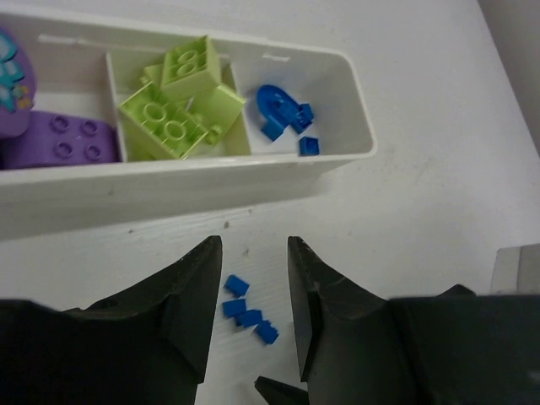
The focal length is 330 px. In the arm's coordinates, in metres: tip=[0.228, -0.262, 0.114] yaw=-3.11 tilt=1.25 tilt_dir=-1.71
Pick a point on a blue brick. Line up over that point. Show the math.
Blue brick: pixel (234, 284)
Where the gripper would land: (197, 272)
Gap right in the picture ≈ 0.027 m
Gap up in the picture ≈ -0.009 m
Picture right, in the arm's axes = (cos(yaw), sin(yaw)) = (cos(-3.11), sin(-3.11)) = (-1.000, -0.032)
Picture up, in the arm's axes = (-sin(yaw), cos(yaw)) = (0.032, -1.000)
Move = gap right × picture right + gap up × picture up = 0.027 × (-1.000, -0.032) + (-0.009) × (0.032, -1.000) = (-0.027, 0.008) m
New position = tip + move = (0.228, -0.262) + (-0.027, 0.008) = (0.201, -0.254) m
Distance to move = √((-0.027)² + 0.008²) = 0.028 m
Lined up to begin with (within 0.02 m)? 0.028 ≥ 0.02, so no
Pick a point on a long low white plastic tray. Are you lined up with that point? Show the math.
Long low white plastic tray: pixel (89, 59)
Where the gripper would land: (197, 272)
Gap right in the picture ≈ -0.088 m
Gap up in the picture ≈ 0.124 m
Picture right, in the arm's axes = (cos(yaw), sin(yaw)) = (cos(-3.11), sin(-3.11)) = (-1.000, -0.032)
Picture up, in the arm's axes = (-sin(yaw), cos(yaw)) = (0.032, -1.000)
Move = gap right × picture right + gap up × picture up = -0.088 × (-1.000, -0.032) + 0.124 × (0.032, -1.000) = (0.092, -0.121) m
New position = tip + move = (0.228, -0.262) + (0.092, -0.121) = (0.320, -0.383) m
Distance to move = √(0.092² + (-0.121)²) = 0.152 m
Lined up (within 0.02 m)? 0.152 ≥ 0.02, so no
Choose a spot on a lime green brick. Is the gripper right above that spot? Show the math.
Lime green brick: pixel (162, 128)
Where the gripper would land: (197, 272)
Gap right in the picture ≈ -0.041 m
Gap up in the picture ≈ 0.079 m
Picture right, in the arm's axes = (cos(yaw), sin(yaw)) = (cos(-3.11), sin(-3.11)) = (-1.000, -0.032)
Picture up, in the arm's axes = (-sin(yaw), cos(yaw)) = (0.032, -1.000)
Move = gap right × picture right + gap up × picture up = -0.041 × (-1.000, -0.032) + 0.079 × (0.032, -1.000) = (0.044, -0.078) m
New position = tip + move = (0.228, -0.262) + (0.044, -0.078) = (0.272, -0.340) m
Distance to move = √(0.044² + (-0.078)²) = 0.090 m
Lined up (within 0.02 m)? 0.090 ≥ 0.02, so no
